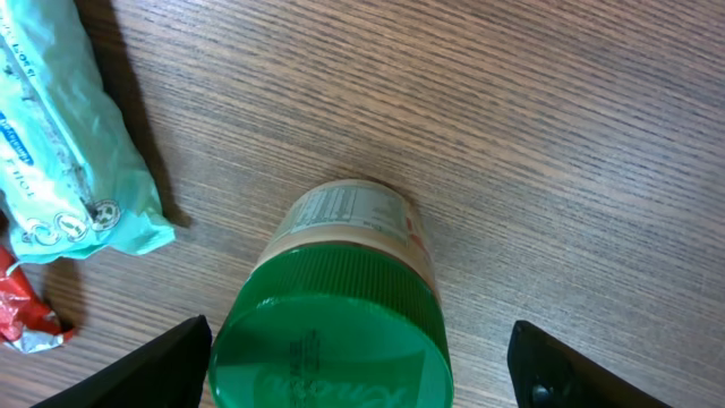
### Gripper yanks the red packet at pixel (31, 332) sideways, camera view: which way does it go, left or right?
Right.

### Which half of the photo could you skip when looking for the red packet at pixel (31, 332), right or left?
Right.

